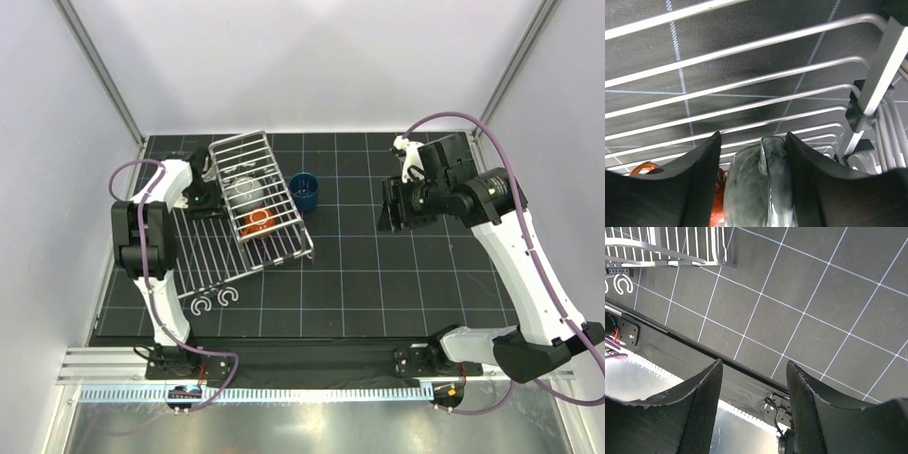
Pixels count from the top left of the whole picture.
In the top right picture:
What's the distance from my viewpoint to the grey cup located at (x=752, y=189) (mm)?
The distance between the lens and the grey cup located at (x=752, y=189) is 148 mm.
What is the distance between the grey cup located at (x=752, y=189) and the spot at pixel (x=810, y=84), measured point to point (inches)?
From the grey cup located at (x=752, y=189) to the spot at pixel (x=810, y=84) it is 4.4 in.
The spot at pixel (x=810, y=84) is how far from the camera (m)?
Along the camera's viewing axis, the spot at pixel (x=810, y=84) is 0.185 m out.
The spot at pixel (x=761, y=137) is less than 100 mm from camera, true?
No
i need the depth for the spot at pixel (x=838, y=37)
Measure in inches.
Along the camera's viewing axis, the spot at pixel (x=838, y=37) is 5.8 in out.
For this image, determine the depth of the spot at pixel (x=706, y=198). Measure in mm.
The spot at pixel (x=706, y=198) is at a depth of 101 mm.
